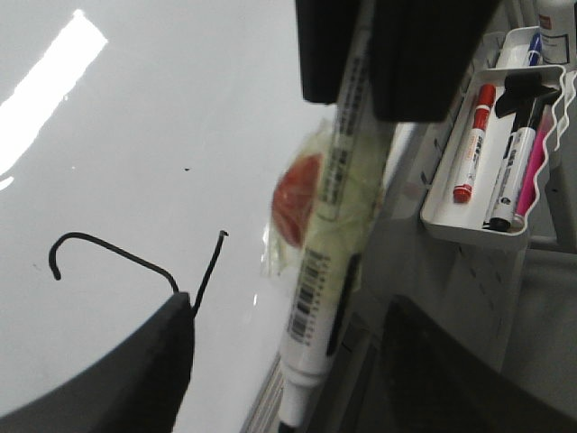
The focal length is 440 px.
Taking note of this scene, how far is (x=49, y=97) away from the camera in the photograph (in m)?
0.230

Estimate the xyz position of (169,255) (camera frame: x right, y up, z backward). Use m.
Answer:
(-0.059, -0.028, -0.217)

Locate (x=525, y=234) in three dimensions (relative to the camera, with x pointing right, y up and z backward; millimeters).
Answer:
(182, -28, -345)

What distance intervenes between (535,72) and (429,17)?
0.422 metres

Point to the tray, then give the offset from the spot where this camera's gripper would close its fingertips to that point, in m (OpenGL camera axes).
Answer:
(451,225), offset (0.138, 0.010, -0.263)

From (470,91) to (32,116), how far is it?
40.2 cm

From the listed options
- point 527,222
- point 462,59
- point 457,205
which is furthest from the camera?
point 457,205

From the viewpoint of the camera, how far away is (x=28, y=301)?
0.645 ft

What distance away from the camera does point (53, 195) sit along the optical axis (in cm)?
21.4

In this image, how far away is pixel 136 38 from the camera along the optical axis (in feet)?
0.832

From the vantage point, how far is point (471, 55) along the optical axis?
3.71 inches

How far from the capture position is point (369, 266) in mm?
338

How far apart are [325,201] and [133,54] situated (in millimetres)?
192

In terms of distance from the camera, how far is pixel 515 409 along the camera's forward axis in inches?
2.69

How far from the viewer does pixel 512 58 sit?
1.714 feet

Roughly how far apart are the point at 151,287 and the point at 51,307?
4.2cm

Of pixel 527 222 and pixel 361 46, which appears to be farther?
pixel 527 222

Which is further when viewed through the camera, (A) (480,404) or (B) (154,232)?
(B) (154,232)
